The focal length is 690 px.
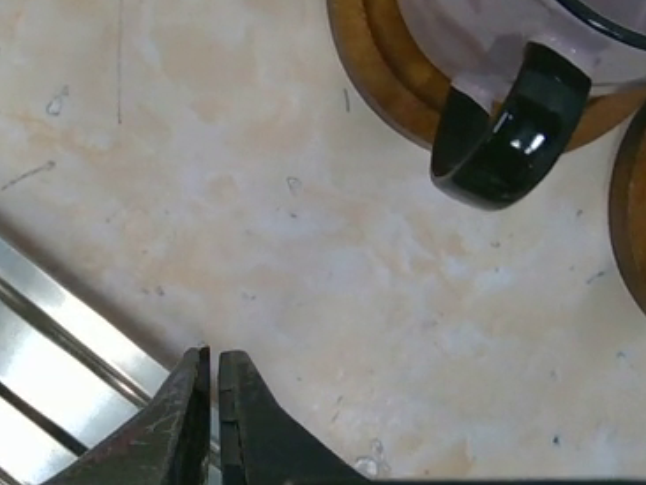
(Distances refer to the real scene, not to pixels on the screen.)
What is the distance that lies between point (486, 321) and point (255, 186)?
0.087 m

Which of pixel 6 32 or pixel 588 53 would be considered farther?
pixel 6 32

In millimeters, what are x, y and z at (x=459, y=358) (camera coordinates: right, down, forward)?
(44, 38, 232)

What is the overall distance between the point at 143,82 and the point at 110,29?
19 millimetres

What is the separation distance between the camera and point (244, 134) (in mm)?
219

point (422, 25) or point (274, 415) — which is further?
point (422, 25)

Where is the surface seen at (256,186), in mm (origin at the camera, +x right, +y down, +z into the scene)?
(-21, -18, 220)

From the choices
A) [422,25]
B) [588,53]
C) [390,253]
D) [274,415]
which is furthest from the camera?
[390,253]

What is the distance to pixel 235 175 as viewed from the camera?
219 mm

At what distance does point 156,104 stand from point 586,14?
128mm

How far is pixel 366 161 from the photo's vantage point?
22.5 centimetres

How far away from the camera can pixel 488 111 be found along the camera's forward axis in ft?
0.657

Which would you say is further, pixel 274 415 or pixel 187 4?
pixel 187 4

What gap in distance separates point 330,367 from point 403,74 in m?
0.094

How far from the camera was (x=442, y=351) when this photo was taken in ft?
0.757

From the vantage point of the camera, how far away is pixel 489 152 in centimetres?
14.5

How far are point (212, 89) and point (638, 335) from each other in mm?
160

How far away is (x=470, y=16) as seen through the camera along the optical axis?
0.166 meters

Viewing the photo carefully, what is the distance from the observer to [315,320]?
225 mm

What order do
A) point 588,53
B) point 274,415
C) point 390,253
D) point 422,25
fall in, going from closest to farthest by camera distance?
point 274,415, point 588,53, point 422,25, point 390,253

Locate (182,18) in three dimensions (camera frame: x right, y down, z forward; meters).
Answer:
(-0.044, -0.070, 0.215)

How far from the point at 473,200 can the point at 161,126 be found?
106 millimetres

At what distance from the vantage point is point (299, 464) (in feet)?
0.283
